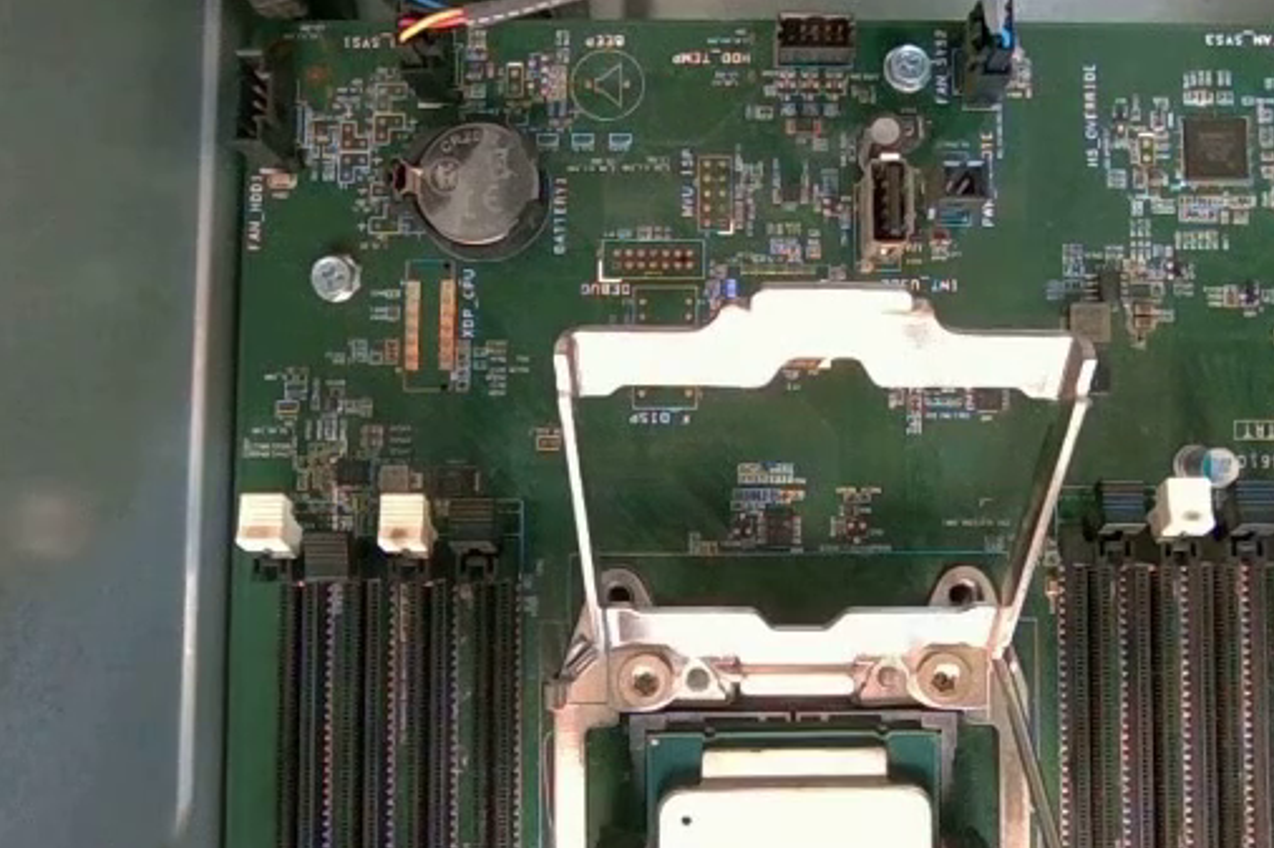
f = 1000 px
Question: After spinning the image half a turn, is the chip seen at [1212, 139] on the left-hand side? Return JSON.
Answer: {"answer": "yes"}

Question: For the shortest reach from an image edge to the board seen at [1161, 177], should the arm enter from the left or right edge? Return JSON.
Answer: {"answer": "right"}

